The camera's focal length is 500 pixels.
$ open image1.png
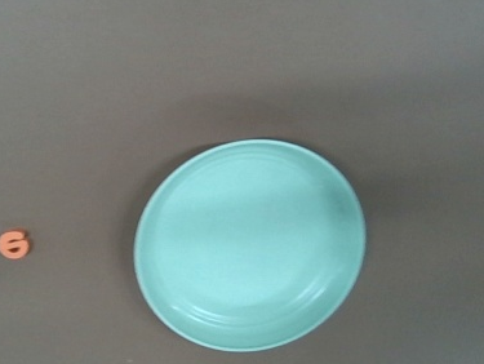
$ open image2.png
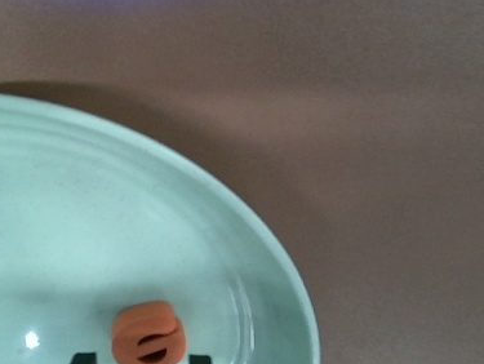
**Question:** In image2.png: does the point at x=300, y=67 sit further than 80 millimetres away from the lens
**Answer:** yes

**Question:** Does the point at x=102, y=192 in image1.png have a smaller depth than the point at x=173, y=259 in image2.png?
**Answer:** no

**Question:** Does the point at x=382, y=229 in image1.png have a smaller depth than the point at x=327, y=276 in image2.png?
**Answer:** no

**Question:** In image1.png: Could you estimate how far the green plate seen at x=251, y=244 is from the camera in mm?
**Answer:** 451

